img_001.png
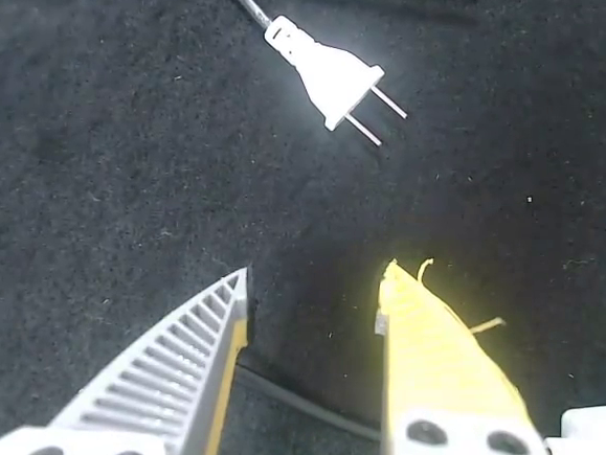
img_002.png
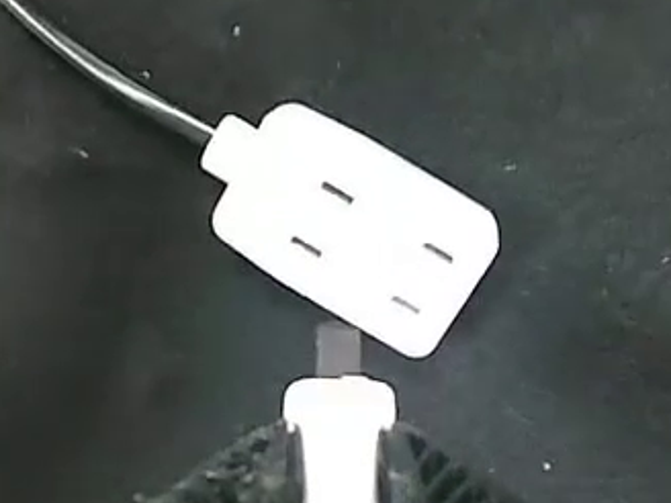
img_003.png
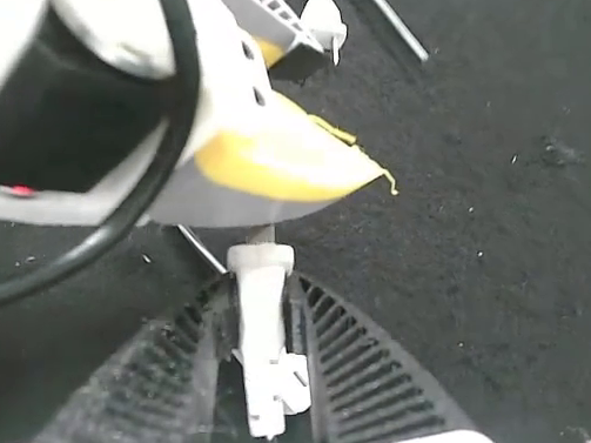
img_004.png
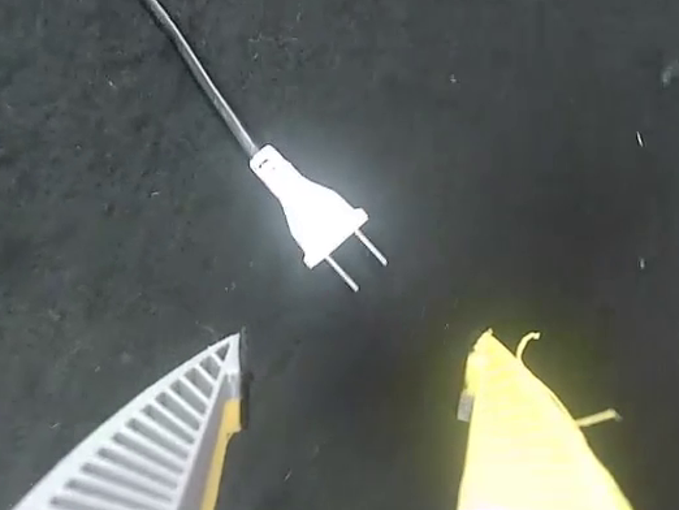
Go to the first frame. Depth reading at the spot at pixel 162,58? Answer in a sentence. From the lens, the spot at pixel 162,58 is about 169 mm away.
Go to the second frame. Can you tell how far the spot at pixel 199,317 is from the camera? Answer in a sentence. Judging by eye, the spot at pixel 199,317 is 198 mm from the camera.
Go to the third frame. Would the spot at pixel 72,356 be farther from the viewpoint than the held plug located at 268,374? yes
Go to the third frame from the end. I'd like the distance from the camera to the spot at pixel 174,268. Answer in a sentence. From where the picture was taken, the spot at pixel 174,268 is about 196 mm away.
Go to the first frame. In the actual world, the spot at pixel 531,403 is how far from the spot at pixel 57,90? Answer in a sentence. The estimated distance from the spot at pixel 57,90 to the spot at pixel 531,403 is 195 mm.
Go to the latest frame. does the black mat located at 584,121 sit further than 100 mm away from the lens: yes
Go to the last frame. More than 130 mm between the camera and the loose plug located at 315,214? yes
